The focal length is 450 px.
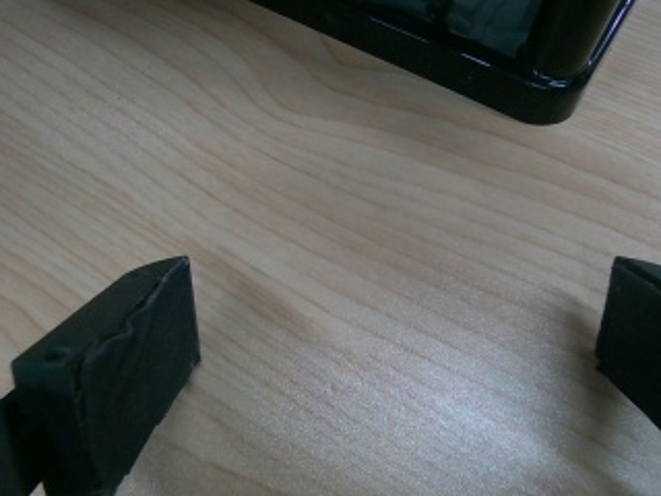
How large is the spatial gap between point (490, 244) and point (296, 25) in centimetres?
9.8

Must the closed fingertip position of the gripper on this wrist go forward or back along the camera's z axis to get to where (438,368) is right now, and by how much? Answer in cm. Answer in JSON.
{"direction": "back", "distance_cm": 1.7}

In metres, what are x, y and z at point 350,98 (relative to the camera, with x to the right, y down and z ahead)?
(0.006, -0.044, 0.133)

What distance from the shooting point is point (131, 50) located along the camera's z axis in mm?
148

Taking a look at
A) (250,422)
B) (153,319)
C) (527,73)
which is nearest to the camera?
(153,319)

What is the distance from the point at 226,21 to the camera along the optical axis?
0.499 feet

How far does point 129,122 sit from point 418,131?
0.272ft

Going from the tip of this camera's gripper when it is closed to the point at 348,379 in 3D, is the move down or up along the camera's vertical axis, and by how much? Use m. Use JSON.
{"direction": "down", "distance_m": 0.021}

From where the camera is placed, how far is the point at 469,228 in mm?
110

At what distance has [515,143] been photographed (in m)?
0.12

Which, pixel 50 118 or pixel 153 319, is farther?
pixel 50 118

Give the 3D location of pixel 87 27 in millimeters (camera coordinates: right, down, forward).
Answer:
(-81, -74, 154)

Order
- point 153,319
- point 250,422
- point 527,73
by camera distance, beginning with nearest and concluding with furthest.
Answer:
point 153,319
point 250,422
point 527,73

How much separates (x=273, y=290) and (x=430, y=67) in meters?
0.08

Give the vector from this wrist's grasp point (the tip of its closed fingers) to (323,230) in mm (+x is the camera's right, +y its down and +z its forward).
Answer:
(-18, -11, 0)

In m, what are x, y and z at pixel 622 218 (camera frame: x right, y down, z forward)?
(0.074, -0.008, 0.108)

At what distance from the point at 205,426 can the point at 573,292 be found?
0.281 ft

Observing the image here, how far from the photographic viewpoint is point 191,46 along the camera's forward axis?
0.15 meters

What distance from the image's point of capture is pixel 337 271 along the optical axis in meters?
0.11

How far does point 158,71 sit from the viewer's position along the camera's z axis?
142 millimetres

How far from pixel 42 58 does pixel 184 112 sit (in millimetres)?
56

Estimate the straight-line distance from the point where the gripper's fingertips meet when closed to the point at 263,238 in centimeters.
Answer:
3.3

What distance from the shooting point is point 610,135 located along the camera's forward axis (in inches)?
4.76

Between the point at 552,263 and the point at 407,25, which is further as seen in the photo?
the point at 407,25

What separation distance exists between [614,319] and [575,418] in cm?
2.4

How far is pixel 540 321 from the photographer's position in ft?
0.32
